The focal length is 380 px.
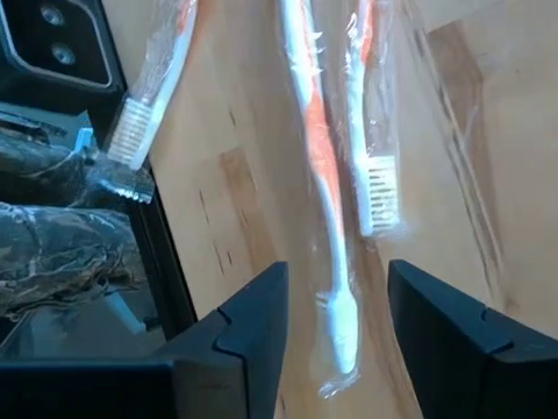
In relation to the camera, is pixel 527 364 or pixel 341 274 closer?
pixel 527 364

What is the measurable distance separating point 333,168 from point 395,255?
0.043m

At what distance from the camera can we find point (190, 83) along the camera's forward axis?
0.179 m

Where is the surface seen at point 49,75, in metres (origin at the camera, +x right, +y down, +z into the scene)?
(-0.093, -0.055, 0.159)

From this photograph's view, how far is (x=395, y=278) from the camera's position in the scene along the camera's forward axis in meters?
0.096

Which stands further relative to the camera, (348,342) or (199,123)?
(199,123)

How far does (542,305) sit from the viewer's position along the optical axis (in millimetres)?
128

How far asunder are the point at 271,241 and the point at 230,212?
2.4cm

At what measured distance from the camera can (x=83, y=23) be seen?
179mm

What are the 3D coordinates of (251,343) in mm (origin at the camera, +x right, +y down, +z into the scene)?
(-4, 22, 63)

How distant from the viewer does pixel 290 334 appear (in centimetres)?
16.6

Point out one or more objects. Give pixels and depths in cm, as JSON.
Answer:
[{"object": "orange-and-white toothbrush", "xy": [319, 175], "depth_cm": 14.7}]

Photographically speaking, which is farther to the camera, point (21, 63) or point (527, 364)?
point (21, 63)

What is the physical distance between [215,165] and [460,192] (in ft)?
0.348

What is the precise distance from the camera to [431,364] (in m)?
0.076

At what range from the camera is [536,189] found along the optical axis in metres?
0.126

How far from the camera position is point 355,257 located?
0.153 m

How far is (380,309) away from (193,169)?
10.5cm
